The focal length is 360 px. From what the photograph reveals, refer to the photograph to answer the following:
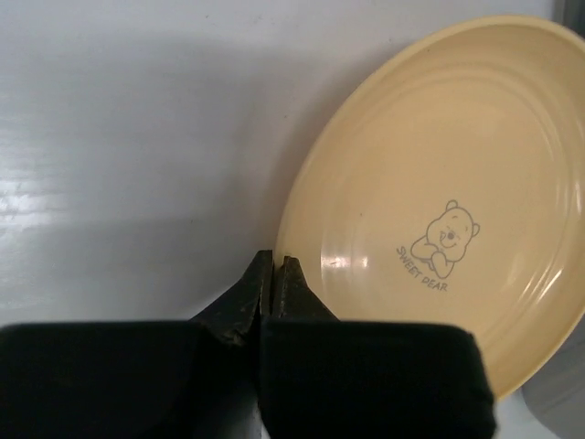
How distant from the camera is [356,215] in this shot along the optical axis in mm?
160

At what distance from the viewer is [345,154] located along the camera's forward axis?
5.94 inches

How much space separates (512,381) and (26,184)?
25.2cm

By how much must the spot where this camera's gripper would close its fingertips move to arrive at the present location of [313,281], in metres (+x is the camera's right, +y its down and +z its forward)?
(0.015, 0.008, 0.006)

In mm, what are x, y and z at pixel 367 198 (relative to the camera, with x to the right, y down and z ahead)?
(34, -11, 160)

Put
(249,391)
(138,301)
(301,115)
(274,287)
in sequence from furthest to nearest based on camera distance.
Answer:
(301,115), (138,301), (274,287), (249,391)

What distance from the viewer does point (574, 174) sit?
0.657 ft

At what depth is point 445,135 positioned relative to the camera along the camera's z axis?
169 mm

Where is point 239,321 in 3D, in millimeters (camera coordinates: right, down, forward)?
(-11, 21, 78)

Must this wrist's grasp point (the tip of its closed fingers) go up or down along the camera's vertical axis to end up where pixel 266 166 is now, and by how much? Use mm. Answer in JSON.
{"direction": "up", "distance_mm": 39}

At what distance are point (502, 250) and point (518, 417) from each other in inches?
6.93

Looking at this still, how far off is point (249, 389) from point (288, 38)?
5.08 inches

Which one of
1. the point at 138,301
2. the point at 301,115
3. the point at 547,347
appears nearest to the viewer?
the point at 138,301

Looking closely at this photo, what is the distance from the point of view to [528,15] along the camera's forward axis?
20.9cm

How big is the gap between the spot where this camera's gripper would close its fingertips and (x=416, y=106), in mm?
91

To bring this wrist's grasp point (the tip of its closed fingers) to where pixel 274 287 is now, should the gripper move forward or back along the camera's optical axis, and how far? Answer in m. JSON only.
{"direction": "back", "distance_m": 0.042}

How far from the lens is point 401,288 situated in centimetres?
18.0

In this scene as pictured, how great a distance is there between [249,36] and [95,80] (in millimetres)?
56

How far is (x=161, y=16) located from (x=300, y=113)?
0.061 metres

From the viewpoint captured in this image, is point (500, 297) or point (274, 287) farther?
point (500, 297)

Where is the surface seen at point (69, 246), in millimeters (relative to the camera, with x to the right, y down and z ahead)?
(-72, 8, 115)

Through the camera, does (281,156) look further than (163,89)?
Yes

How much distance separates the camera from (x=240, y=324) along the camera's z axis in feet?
0.252

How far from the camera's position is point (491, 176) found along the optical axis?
0.612ft

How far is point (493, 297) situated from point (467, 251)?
0.039 meters

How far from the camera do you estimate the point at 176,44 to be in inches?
4.80
